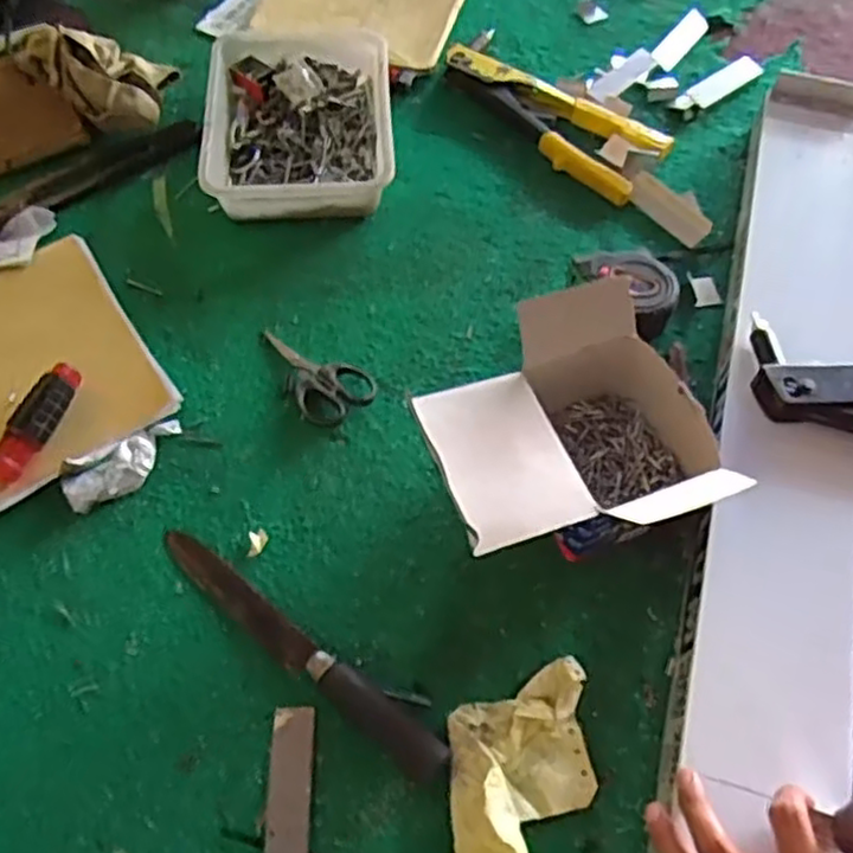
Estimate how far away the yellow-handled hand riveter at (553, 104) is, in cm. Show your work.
Edge pixels: (445, 54), (662, 157)
Real span across the view ≈ 24.1 cm
Span in pixels = √((662 − 445)² + (157 − 54)²) = 240 px
Focal length ≈ 800 px
Depth = focal length × real span ÷ span in pixels = 800 × 24.1 ÷ 240 = 80.3 cm
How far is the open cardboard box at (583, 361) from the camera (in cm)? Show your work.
Edge pixels: (447, 488), (689, 389)
Real span across the view ≈ 18.1 cm
Span in pixels = √((689 − 447)² + (488 − 389)²) = 261 px
Depth = focal length × real span ÷ span in pixels = 800 × 18.1 ÷ 261 = 55.5 cm
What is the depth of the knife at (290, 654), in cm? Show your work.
Edge pixels: (165, 534), (445, 774)
Real span across the view ≈ 24.9 cm
Span in pixels = √((445 − 165)² + (774 − 534)²) = 369 px
Depth = focal length × real span ÷ span in pixels = 800 × 24.9 ÷ 369 = 54.0 cm
